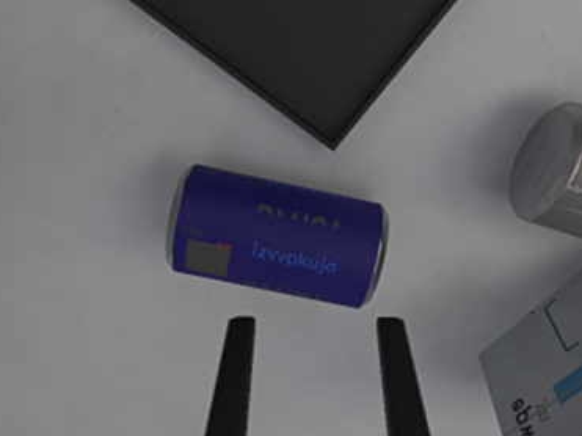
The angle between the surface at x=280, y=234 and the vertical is 56 degrees.
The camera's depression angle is 62 degrees.
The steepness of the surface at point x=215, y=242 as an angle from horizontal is 13 degrees.
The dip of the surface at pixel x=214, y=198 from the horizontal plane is 56 degrees.
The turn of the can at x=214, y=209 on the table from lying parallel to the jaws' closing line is 12 degrees.
